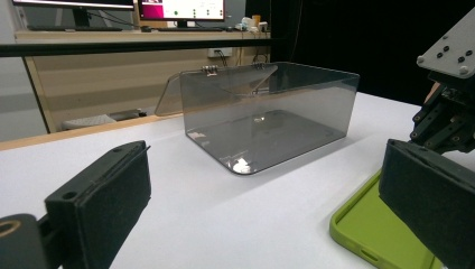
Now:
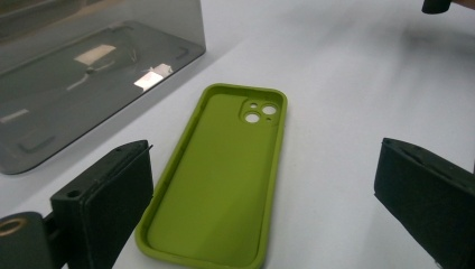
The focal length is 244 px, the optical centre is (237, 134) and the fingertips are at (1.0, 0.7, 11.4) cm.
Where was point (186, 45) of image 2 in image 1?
[330, 130]
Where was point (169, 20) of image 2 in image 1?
[319, 113]
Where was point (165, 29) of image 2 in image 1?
[312, 118]
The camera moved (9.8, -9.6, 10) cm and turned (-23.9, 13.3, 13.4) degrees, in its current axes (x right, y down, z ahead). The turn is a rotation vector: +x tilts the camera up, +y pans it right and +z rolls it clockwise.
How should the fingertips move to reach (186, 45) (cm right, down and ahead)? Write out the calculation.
Same point in image 1: (330, 130)
Lens distortion: small
With the camera's turn undone = (330, 130) rotated by (23.9, -13.3, -13.4) degrees = (260, 8)
Shift in x = 260 - 186 = 74 px
Pixels from centre = 260 - 237 = 23 px
Depth = (focal length · move right - pixels from centre · move ahead) / shift = (244 · 9.8 - 23 · 10) / 74 = (2391.2 - 230) / 74 = 2161.2 / 74 = 29.2 cm
Right of the camera = (x - centre x) · depth / focal length = (186 - 237) · 29.2 / 244 = -6.1 cm
Down from the camera = (y - centre y) · depth / focal length = (45 - 134) · 29.2 / 244 = -10.7 cm
From the fingertips = (right, down, depth) - fingertips = (-6.1, -10.7, 29.2) - (1.0, 0.7, 11.4) = (-7.1, -11.4, 17.8) cm
Would the fingertips close on that exact spot? no
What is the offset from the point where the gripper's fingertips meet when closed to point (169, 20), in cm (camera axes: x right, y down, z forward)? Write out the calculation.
Same point in image 1: (319, 113)
Lens distortion: small
With the camera's turn undone = (319, 113) rotated by (23.9, -13.3, -13.4) degrees = (246, -10)
Shift in x = 246 - 169 = 77 px
Pixels from centre = 246 - 237 = 9 px
Depth = (focal length · move right - pixels from centre · move ahead) / shift = (244 · 9.8 - 9 · 10) / 77 = (2391.2 - 90) / 77 = 2301.2 / 77 = 29.9 cm
Right of the camera = (x - centre x) · depth / focal length = (169 - 237) · 29.9 / 244 = -8.3 cm
Down from the camera = (y - centre y) · depth / focal length = (20 - 134) · 29.9 / 244 = -14.0 cm
From the fingertips = (right, down, depth) - fingertips = (-8.3, -14.0, 29.9) - (1.0, 0.7, 11.4) = (-9.3, -14.7, 18.5) cm
Would the fingertips close on that exact spot? no
